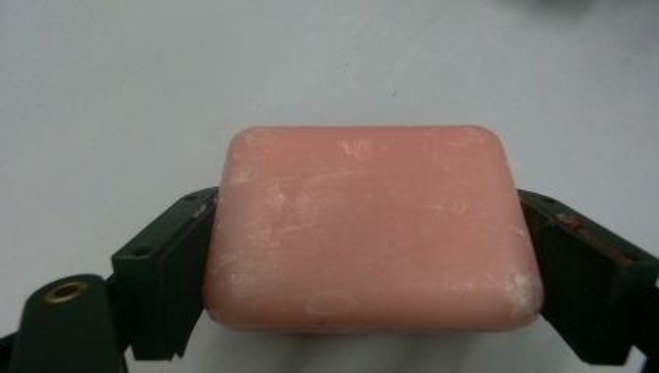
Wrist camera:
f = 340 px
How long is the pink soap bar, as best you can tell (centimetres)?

7.1

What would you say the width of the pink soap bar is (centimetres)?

4.9

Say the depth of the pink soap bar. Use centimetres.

7.4

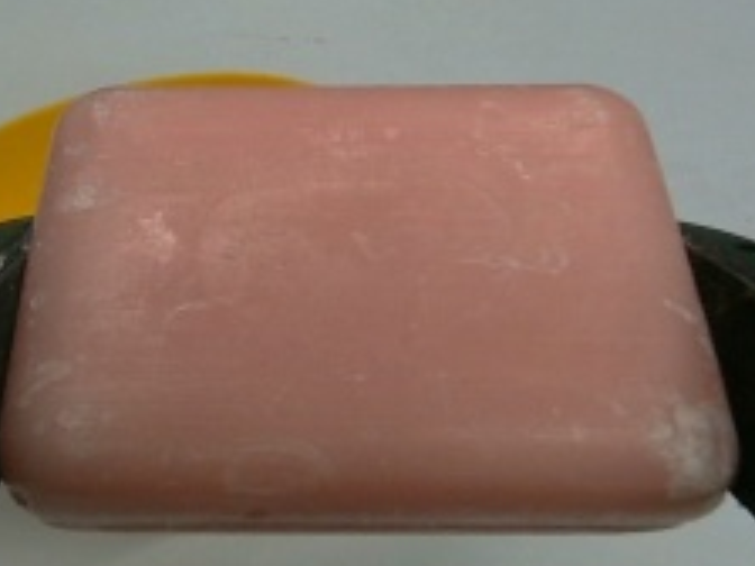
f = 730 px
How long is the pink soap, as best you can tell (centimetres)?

7.2

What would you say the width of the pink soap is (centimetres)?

5.0

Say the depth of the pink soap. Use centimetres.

7.4

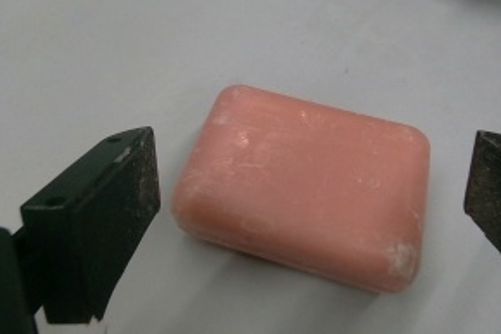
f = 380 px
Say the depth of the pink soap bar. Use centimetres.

11.5

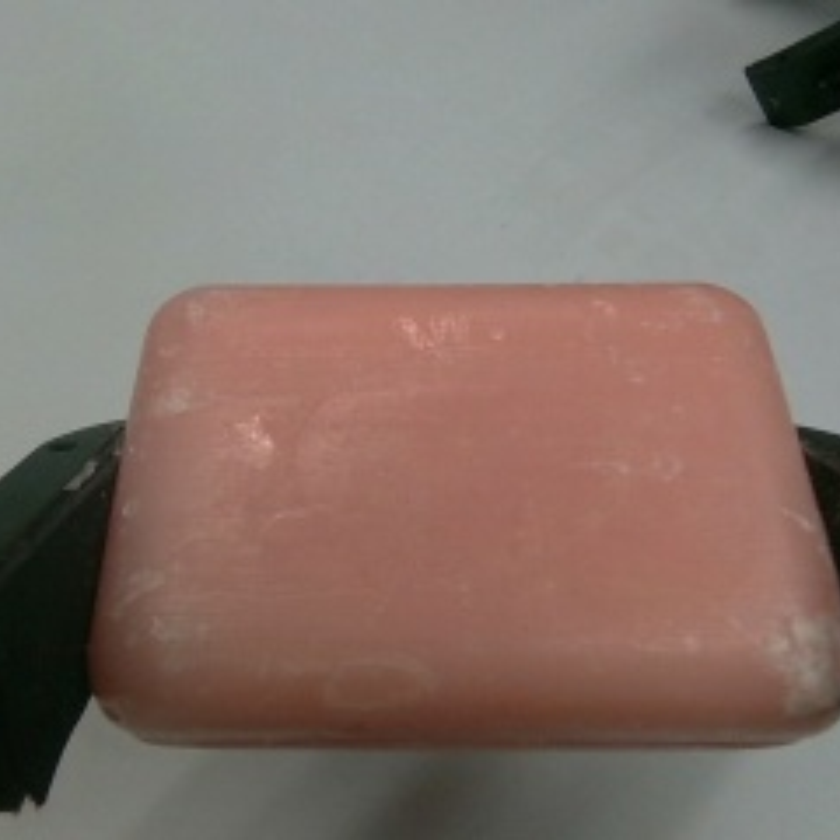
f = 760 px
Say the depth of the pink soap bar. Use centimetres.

7.4

